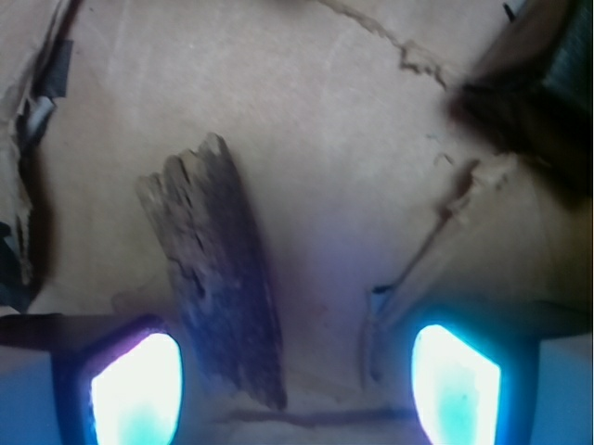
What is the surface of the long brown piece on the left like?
It is rough, with cracks and grooves running along its length.
How much distance lies between the cardboard floor @ x=326, y=138 and the wood chip @ x=218, y=269, point to point? Round it. Use a full sentence.
The 3D distance between the cardboard floor @ x=326, y=138 and the wood chip @ x=218, y=269 comes to 4 cm.
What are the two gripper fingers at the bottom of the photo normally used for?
They are normally used to grasp and hold objects.
Could you check if the cardboard floor @ x=326, y=138 is closer to the camera than 4 cm? (yes/no)
no
What's the camera's distance to the spot at pixel x=117, y=88? Round it. Use a full sentence.
The distance between the lens and the spot at pixel x=117, y=88 is 7 cm.
I want to know how far the wood chip @ x=218, y=269 is from the camera. Round it. Use a full sentence.
Measured from the camera, the wood chip @ x=218, y=269 is 7 cm away.
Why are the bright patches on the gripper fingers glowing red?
They aren't red; they glow whitish cyan.
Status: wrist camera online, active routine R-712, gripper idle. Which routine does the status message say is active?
The active routine is R-712.
